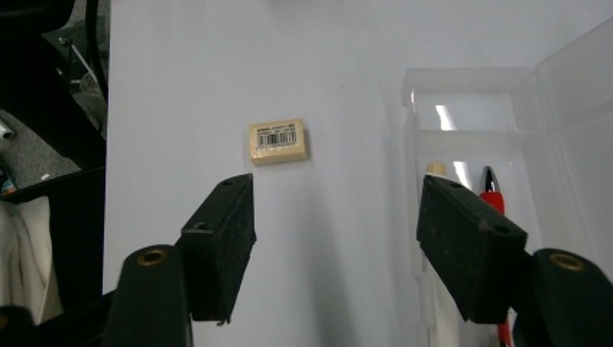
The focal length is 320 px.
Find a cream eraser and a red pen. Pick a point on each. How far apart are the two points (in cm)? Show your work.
Cream eraser: pixel (278, 145), depth ≈ 18.3 cm
Red pen: pixel (492, 187), depth ≈ 16.7 cm
Offset in the image plane ≈ 11.8 cm
Depth offset = 18.3 - 16.7 = 1.6 cm
Straight-line distance = sqrt(offset in the image plane^2 + depth offset^2) = sqrt(11.8^2 + 1.6^2) = 11.9 cm
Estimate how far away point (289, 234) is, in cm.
17.6
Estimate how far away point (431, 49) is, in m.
0.21
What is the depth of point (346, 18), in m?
0.23
